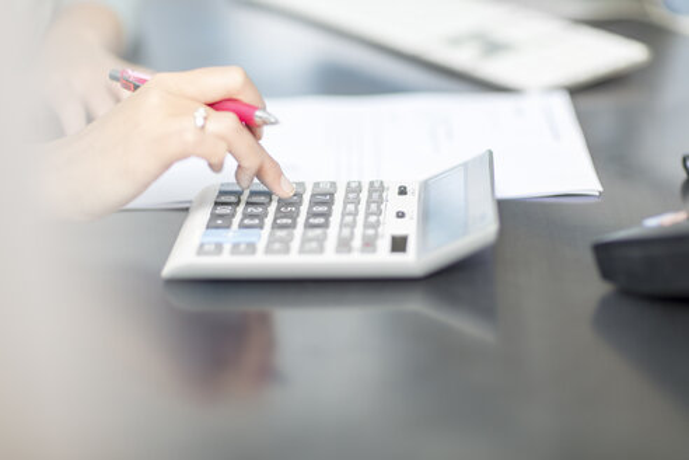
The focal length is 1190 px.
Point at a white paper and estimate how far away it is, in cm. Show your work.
Location: (415, 142)
Opposite edges: (133, 205), (583, 138)
Size in pixels = √((583 - 133)² + (205 - 138)²) = 455 px
True size ≈ 29.1 cm
Depth = focal length × true size / size in pixels = 1190 × 29.1 / 455 = 76.1 cm
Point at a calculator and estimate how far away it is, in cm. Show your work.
Location: (339, 227)
Opposite edges: (174, 247), (496, 211)
Size in pixels = √((496 - 174)² + (247 - 211)²) = 324 px
True size ≈ 16.8 cm
Depth = focal length × true size / size in pixels = 1190 × 16.8 / 324 = 61.7 cm
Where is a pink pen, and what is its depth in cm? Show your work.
Location: (221, 105)
Opposite edges: (109, 73), (276, 121)
Size in pixels = √((276 - 109)² + (121 - 73)²) = 174 px
True size ≈ 9.6 cm
Depth = focal length × true size / size in pixels = 1190 × 9.6 / 174 = 65.7 cm
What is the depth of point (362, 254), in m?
0.602
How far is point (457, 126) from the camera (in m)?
0.784
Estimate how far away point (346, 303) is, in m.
0.597
